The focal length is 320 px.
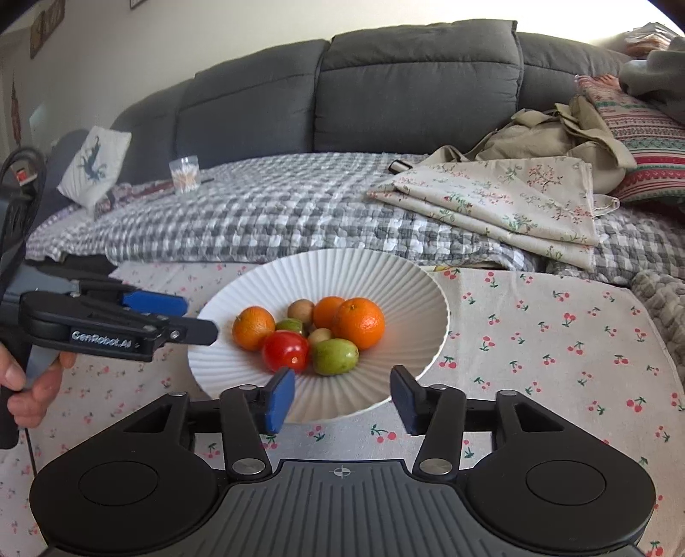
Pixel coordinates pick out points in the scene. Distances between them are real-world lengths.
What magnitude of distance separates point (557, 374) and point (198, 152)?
1.171 metres

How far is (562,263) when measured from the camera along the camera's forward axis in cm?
29.6

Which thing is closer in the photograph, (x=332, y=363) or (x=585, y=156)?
(x=332, y=363)

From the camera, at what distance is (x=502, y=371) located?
22.4cm

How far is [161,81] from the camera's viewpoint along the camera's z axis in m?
1.076

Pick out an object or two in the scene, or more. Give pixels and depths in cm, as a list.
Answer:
- green fruit (335, 357): 22.3 cm

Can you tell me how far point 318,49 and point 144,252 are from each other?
2.782 ft

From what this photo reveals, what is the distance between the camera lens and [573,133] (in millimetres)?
410

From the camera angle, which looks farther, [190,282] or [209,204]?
[209,204]

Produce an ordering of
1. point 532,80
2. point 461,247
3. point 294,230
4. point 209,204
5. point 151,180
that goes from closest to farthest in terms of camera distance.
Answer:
point 461,247, point 294,230, point 209,204, point 532,80, point 151,180

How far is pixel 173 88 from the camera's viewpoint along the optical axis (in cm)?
102.3

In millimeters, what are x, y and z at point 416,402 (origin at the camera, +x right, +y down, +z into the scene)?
(23, 34, 96)

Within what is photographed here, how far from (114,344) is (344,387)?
14.9cm

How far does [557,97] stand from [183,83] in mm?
1383

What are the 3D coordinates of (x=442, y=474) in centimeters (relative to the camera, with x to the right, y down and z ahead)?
(2.0, 3.6, 5.4)

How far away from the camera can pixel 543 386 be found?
201 mm

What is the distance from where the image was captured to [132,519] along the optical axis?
0.035m

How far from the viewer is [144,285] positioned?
43.0cm
